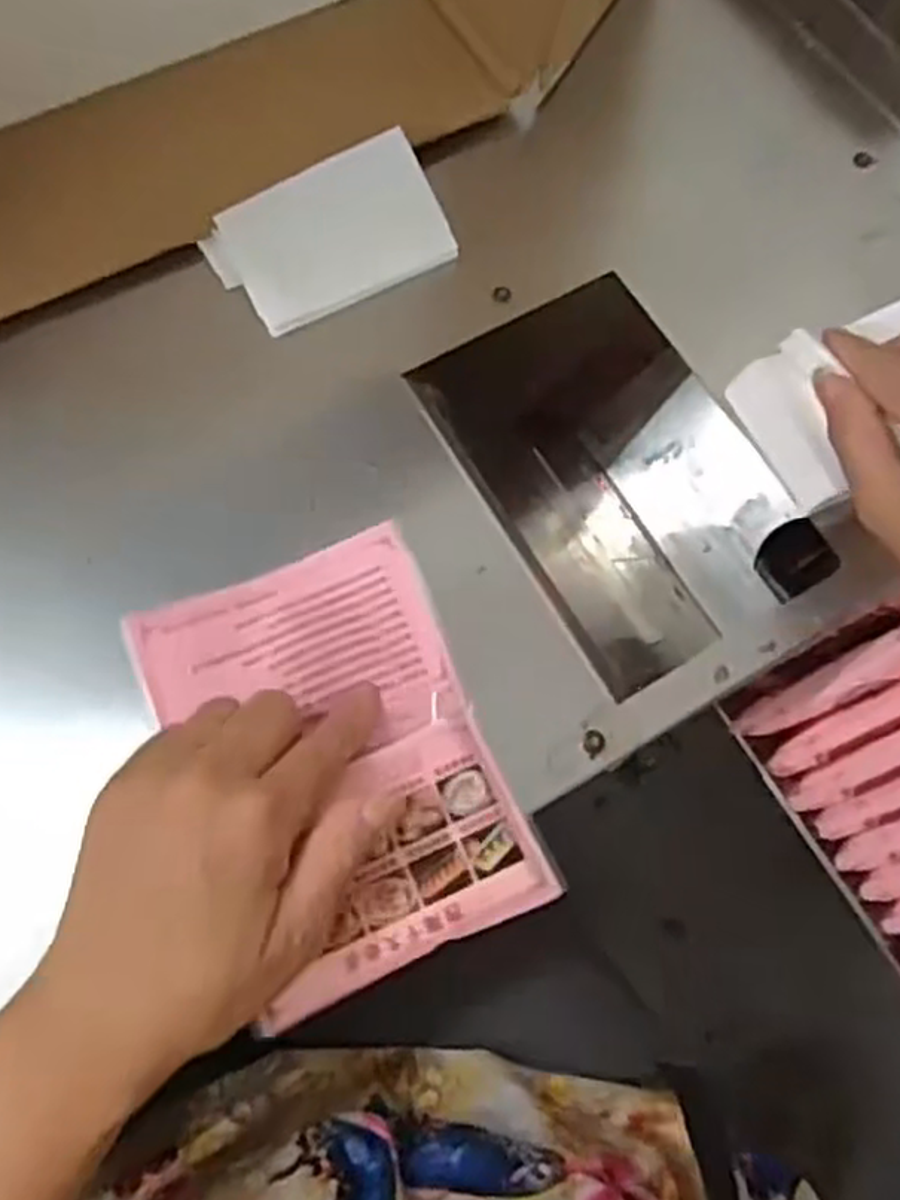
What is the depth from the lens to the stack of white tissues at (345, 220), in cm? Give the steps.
Opposite edges: (226, 287), (433, 189)
True span across the view ≈ 11.0 cm
Apparent span = sqrt((433 - 226)^2 + (287 - 189)^2) = 229 px
Focal length ≈ 980 px
Distance = focal length * true span / apparent span = 980 * 11.0 / 229 = 47.1 cm
